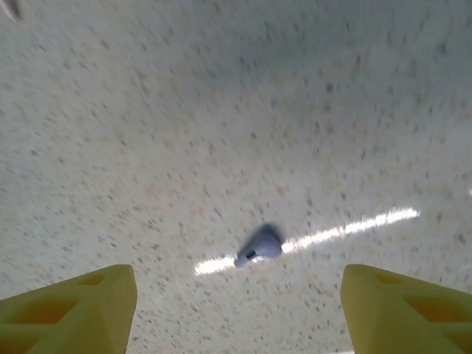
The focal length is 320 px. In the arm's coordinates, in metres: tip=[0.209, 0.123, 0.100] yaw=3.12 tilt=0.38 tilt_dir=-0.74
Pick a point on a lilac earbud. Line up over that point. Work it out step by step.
Lilac earbud: at (260, 245)
Spot straight below the gripper: (283, 193)
Offset right in the picture: about -0.012 m
Offset up in the picture: about -0.032 m
Picture right, in the arm's axes = (cos(yaw), sin(yaw)) = (cos(3.12), sin(3.12)) = (-1.000, 0.022)
Picture up, in the arm's axes = (-sin(yaw), cos(yaw)) = (-0.022, -1.000)
Move = offset right * picture right + offset up * picture up = -0.012 * (-1.000, 0.022) + (-0.032) * (-0.022, -1.000) = (0.013, 0.032) m
New position = tip + move = (0.209, 0.123) + (0.013, 0.032) = (0.222, 0.155) m
Length of the move = sqrt(0.013^2 + 0.032^2) = 0.035 m
Lined up already (within 0.02 m)? 0.035 >= 0.02, so no
